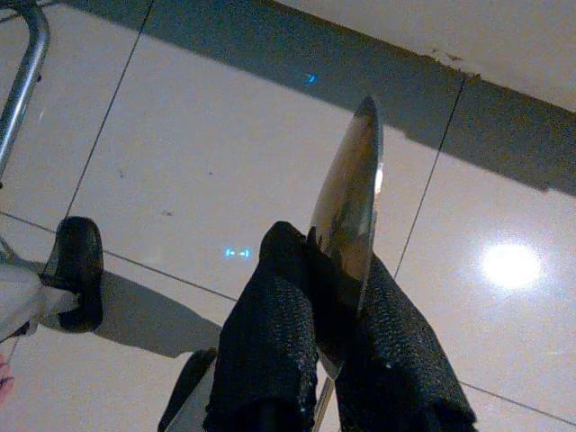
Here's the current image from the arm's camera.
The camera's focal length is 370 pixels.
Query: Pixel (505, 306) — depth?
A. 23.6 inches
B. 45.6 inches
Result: A
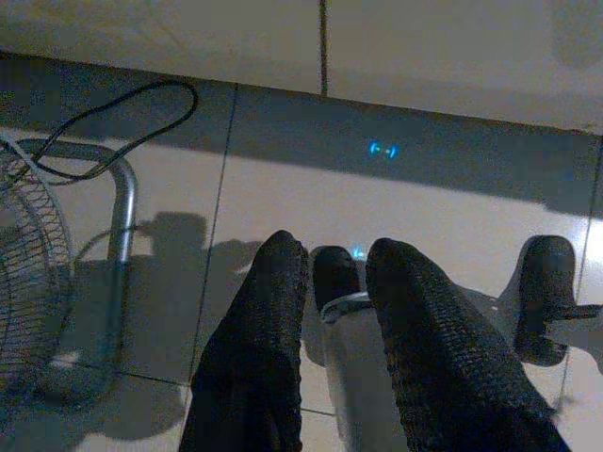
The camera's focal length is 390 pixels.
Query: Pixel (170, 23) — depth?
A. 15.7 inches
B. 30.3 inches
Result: A
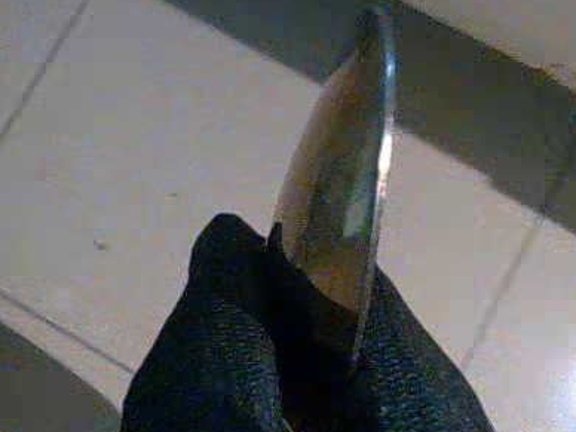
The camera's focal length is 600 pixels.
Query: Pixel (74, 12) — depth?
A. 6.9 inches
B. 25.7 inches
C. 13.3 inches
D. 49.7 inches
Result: B
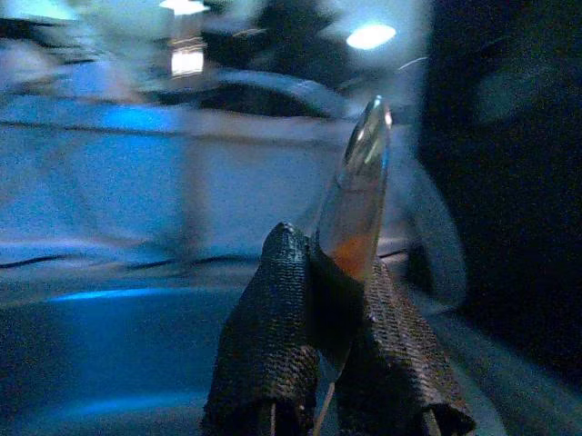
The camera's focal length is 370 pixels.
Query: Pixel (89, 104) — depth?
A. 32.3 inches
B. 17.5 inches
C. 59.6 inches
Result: B
